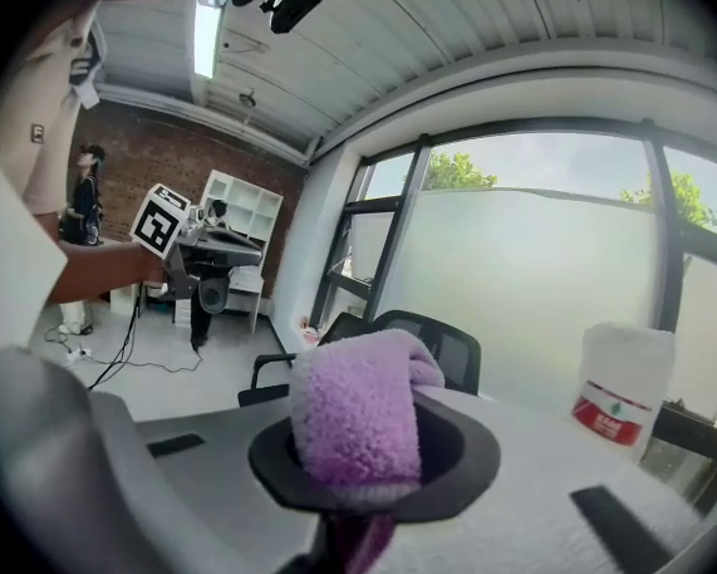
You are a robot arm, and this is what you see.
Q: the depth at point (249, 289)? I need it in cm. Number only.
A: 234.9
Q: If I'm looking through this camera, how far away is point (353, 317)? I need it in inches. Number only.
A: 45.7
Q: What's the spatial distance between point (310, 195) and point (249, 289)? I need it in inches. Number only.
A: 61.0
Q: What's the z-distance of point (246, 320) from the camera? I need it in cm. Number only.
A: 280.3
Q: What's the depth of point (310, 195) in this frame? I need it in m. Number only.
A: 2.567
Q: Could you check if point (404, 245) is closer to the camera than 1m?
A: no
